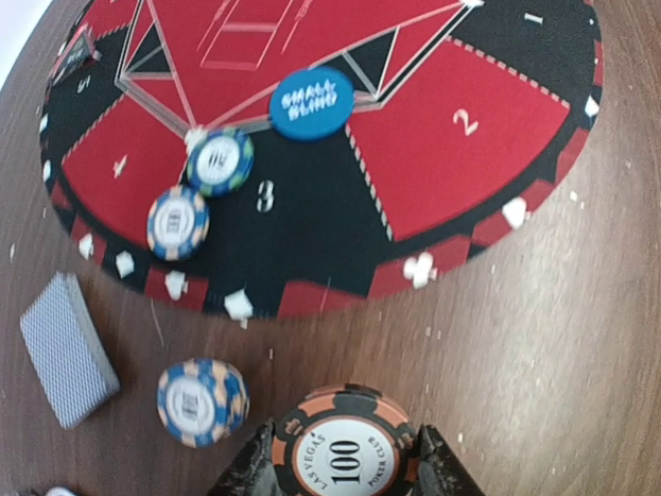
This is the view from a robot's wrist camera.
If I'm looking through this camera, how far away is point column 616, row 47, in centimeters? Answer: 17.3
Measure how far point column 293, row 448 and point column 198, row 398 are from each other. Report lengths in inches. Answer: 3.4
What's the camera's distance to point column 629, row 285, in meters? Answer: 0.150
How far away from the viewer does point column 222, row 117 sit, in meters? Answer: 0.203
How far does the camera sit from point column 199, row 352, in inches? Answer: 7.2
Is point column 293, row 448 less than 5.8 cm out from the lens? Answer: No.
